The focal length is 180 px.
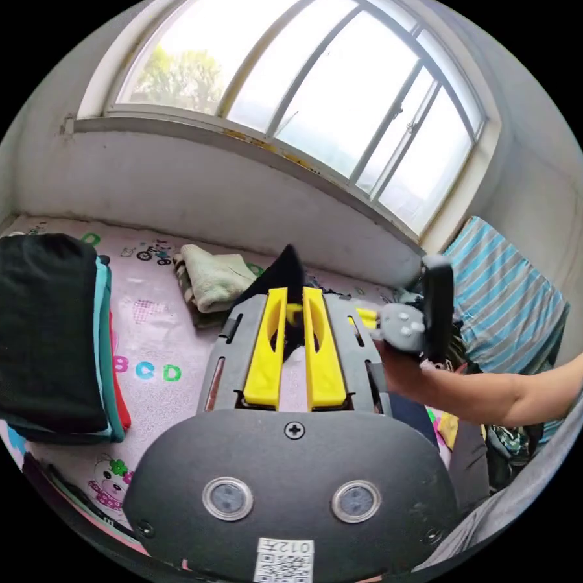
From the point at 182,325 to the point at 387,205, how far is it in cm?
182.6

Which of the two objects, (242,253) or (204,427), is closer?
(204,427)

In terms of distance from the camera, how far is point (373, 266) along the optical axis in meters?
1.537

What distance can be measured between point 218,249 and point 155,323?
1.919ft

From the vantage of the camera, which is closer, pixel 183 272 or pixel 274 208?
pixel 183 272

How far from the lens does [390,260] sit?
154.3 cm

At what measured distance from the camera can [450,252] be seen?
1539 millimetres

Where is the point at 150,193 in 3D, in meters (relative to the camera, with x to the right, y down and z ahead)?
(-0.691, -0.482, 0.653)

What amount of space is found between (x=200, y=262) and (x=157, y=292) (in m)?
0.210

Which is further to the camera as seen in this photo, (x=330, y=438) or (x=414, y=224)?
(x=414, y=224)

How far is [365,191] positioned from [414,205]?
2.273 ft

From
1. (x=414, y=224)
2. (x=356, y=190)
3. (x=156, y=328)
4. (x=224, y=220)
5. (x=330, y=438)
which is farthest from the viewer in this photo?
(x=414, y=224)

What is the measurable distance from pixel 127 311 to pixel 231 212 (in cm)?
68.2

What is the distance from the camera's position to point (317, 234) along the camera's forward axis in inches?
44.83

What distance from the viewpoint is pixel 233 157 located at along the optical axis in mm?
686

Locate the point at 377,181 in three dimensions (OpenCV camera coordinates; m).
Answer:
(0.730, -0.939, 1.289)

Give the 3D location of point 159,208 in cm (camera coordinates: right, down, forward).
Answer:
(-67.0, -42.3, 72.3)

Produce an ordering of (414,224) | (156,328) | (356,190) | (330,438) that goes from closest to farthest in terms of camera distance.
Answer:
(330,438) < (156,328) < (356,190) < (414,224)

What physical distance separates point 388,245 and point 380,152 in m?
0.793

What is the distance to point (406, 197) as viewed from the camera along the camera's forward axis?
1.447 metres

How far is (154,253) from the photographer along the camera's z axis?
0.682m

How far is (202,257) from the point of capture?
580 mm

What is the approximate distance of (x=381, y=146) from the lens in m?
1.080
